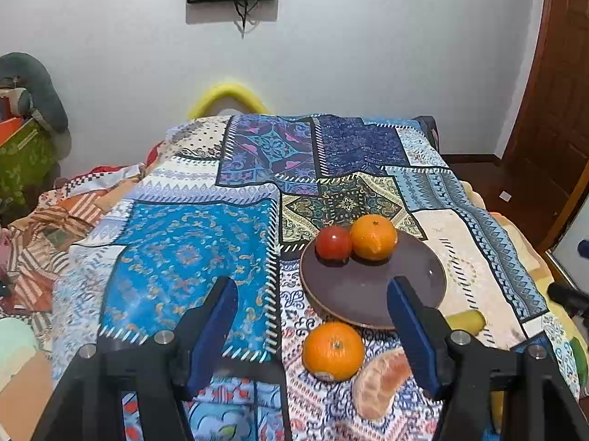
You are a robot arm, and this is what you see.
Cropping in from just one edge, from which edge, bottom or top, would the red tomato @ column 331, row 241 survive longer than the large orange @ column 334, row 346? -> Bottom.
Sorting items by how far they are from the camera, farthest first, does the large orange @ column 334, row 346 come after the red tomato @ column 331, row 241? -> Yes.
